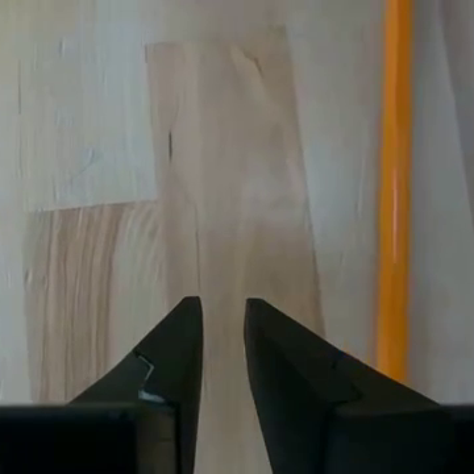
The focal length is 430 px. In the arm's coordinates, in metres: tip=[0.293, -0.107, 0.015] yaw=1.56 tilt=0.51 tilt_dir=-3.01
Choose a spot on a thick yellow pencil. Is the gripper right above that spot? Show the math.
Thick yellow pencil: at (395, 159)
Going straight down, the gripper lands at: (223, 315)
Gap right in the picture ~ 0.049 m
Gap up in the picture ~ 0.044 m
Picture right, in the arm's axes = (cos(yaw), sin(yaw)) = (cos(1.56), sin(1.56)) = (0.011, 1.000)
Picture up, in the arm's axes = (-sin(yaw), cos(yaw)) = (-1.000, 0.011)
Move = gap right * picture right + gap up * picture up = 0.049 * (0.011, 1.000) + 0.044 * (-1.000, 0.011) = (-0.043, 0.049) m
Goal = tip + move = (0.293, -0.107) + (-0.043, 0.049) = (0.250, -0.058) m
Distance to move = sqrt((-0.043)**2 + 0.049**2) = 0.065 m
Lined up (within 0.02 m)? 0.065 >= 0.02, so no
